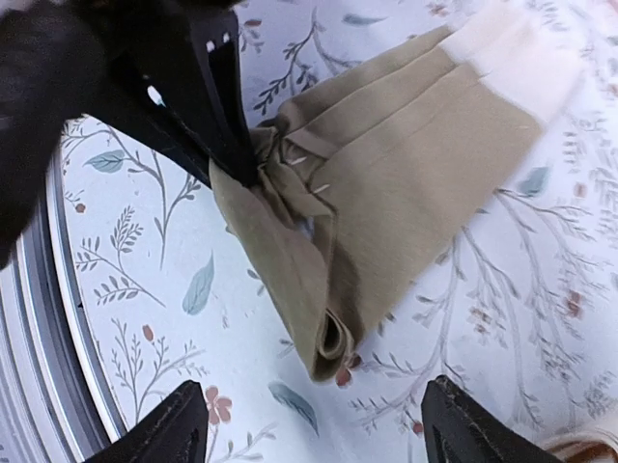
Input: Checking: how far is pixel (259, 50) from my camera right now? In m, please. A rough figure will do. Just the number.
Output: 0.17
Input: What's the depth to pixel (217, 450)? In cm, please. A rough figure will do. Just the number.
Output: 13
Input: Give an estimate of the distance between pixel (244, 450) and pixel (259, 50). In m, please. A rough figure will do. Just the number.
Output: 0.21
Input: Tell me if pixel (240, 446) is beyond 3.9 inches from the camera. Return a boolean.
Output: true
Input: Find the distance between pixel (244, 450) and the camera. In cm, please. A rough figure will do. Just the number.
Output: 13
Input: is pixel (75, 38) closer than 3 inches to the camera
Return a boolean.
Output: true
